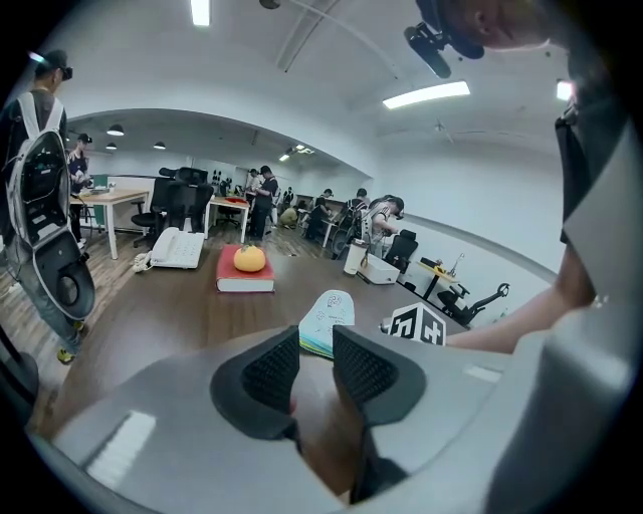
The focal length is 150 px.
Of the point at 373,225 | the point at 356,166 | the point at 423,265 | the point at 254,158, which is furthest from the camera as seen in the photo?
the point at 254,158

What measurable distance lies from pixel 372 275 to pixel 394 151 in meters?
3.86

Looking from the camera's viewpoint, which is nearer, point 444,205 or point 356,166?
point 444,205

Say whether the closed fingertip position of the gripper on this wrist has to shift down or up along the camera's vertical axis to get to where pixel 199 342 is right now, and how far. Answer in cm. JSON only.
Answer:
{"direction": "down", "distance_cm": 12.0}

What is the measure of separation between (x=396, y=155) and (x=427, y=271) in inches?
109.66

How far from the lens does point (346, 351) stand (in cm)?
8.8

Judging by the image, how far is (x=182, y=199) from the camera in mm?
1238

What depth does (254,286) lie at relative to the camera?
17.00 inches

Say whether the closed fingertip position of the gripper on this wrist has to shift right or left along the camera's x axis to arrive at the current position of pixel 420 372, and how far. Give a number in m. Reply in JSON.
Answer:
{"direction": "right", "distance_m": 0.029}

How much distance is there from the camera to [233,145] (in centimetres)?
428.4

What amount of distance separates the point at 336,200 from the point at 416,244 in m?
3.05

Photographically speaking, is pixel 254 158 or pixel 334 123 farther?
pixel 254 158

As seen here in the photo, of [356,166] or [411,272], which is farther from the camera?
[356,166]

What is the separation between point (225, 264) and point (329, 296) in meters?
0.34

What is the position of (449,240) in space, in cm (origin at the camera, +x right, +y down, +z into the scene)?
(235.9, -24.5, 216.5)

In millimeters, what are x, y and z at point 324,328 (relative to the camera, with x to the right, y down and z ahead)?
(17, 171, 324)

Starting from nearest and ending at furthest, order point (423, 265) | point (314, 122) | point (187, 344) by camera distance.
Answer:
point (187, 344)
point (423, 265)
point (314, 122)

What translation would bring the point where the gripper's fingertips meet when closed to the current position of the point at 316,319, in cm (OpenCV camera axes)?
(-0.7, 10.5, 23.6)

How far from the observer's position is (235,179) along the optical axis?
4858 millimetres

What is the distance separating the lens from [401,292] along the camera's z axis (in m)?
0.74

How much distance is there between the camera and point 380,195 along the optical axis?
346.5cm

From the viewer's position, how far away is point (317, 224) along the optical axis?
188.00 inches

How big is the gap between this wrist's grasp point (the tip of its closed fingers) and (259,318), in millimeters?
298

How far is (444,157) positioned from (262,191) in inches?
145.56

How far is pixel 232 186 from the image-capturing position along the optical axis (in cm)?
490.7

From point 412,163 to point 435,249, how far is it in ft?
6.37

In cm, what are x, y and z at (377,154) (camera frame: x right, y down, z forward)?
(155.2, -256.3, 329.3)
